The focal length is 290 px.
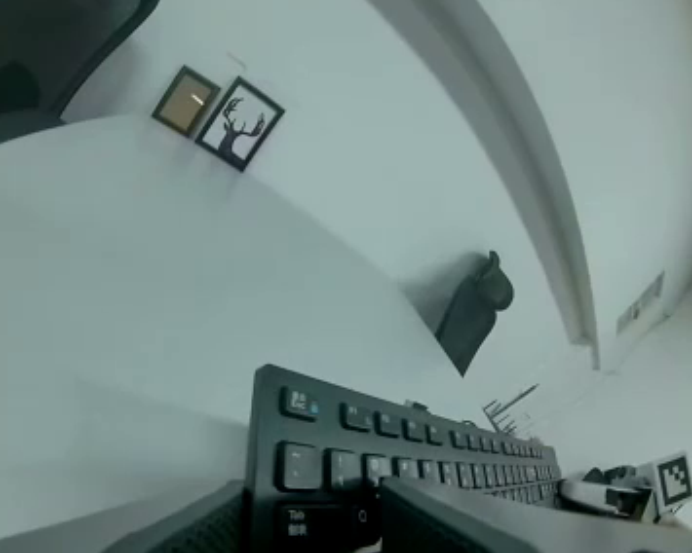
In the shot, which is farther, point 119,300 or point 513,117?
point 513,117

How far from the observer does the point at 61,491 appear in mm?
62

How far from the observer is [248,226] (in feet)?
1.473

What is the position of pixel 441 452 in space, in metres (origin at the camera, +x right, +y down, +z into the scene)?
(0.047, 0.080, 0.118)

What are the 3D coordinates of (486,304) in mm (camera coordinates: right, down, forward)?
(562, 95, 1129)

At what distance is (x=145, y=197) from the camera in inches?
11.47

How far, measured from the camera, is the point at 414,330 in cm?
73.0

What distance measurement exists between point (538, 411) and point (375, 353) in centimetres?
261.0

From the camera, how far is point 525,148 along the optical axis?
92.8cm

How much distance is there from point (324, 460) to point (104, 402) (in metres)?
0.115

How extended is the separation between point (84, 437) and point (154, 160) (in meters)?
0.437

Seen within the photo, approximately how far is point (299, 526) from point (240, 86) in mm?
826

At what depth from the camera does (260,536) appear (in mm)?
62

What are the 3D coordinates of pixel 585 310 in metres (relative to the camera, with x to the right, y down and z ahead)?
(1.384, 0.123, 1.464)

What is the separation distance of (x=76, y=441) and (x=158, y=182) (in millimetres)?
355

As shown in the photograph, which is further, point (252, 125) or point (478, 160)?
point (478, 160)

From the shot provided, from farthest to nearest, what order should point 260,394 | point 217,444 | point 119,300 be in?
1. point 119,300
2. point 217,444
3. point 260,394

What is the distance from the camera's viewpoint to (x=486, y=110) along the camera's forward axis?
84.3 centimetres

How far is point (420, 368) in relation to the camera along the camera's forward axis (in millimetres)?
517

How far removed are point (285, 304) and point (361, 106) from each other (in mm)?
655

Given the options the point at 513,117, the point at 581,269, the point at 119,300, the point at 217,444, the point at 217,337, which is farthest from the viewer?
the point at 581,269

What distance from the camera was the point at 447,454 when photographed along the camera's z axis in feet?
0.391

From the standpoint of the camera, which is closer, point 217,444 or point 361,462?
point 361,462
